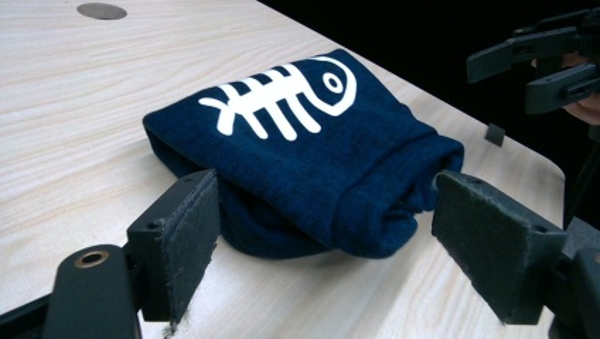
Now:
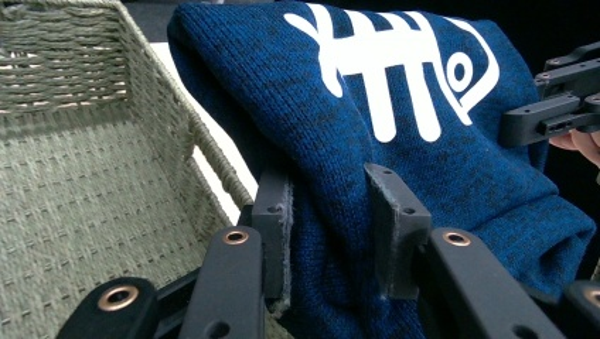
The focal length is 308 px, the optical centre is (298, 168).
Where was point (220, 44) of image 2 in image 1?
moved
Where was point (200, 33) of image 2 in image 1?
moved
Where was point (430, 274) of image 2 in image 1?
on the gripper
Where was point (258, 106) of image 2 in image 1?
moved
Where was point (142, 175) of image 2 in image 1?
out of view
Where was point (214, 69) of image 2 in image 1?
moved
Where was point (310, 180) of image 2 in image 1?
moved
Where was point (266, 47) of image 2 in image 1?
moved
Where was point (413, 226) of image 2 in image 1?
on the gripper
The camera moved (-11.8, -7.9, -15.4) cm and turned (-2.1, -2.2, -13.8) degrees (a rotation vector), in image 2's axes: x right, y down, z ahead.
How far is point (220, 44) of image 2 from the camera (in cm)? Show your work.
In image 1: it moved, so can't triangulate
Depth by eye ≈ 8.1 cm
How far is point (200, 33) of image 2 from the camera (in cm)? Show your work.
In image 1: it moved, so can't triangulate
Depth by eye ≈ 8.1 cm
